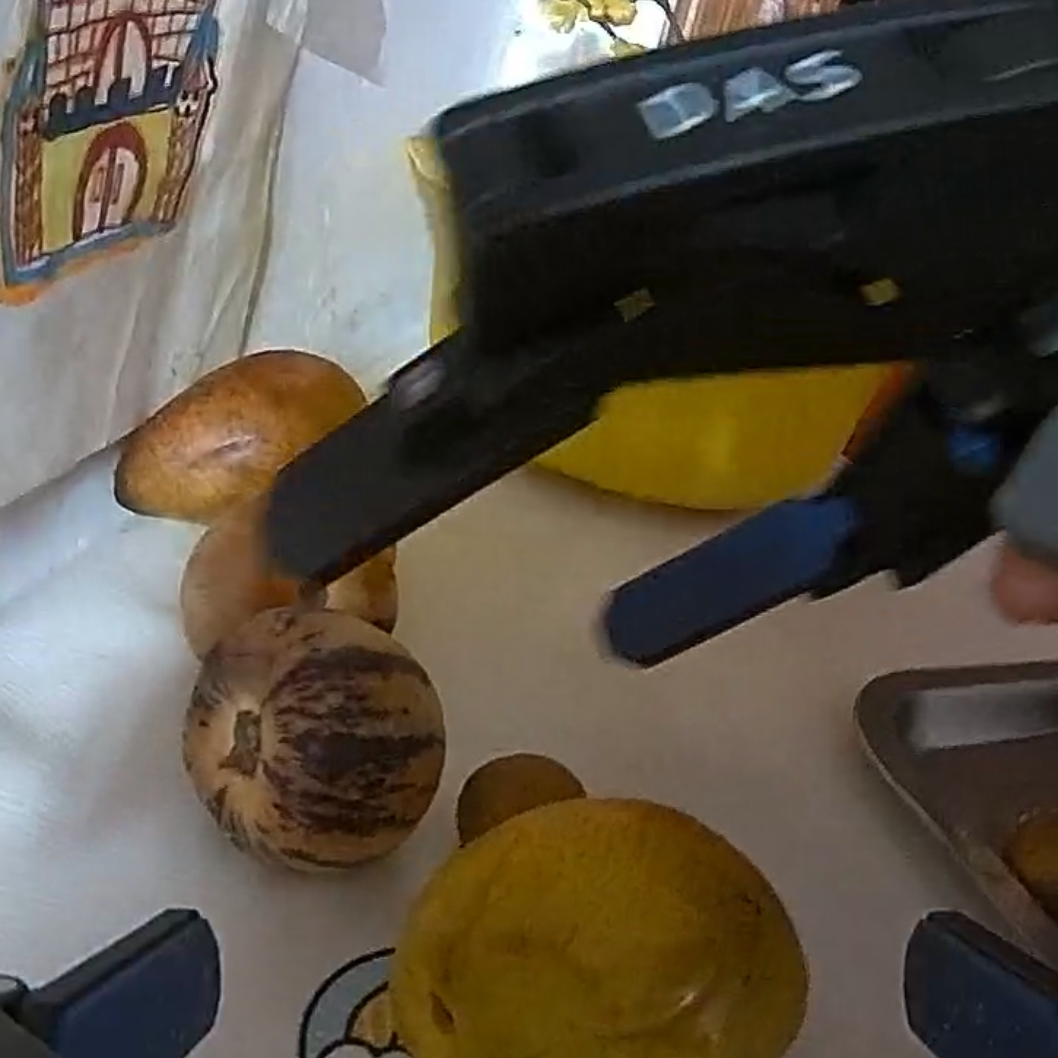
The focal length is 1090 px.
> How wide is the striped fruit located at (313, 724) where the fingers would close on it? No need to be exact.
Roughly 48 millimeters.
> Of the yellow bowl and the big yellow fruit located at (596, 968), which lies nearer to the camera?
The big yellow fruit.
> In the actual world, the striped fruit located at (313, 724) is how far from the brown fruit located at (215, 447)? No need to be exact.
Roughly 125 millimeters.
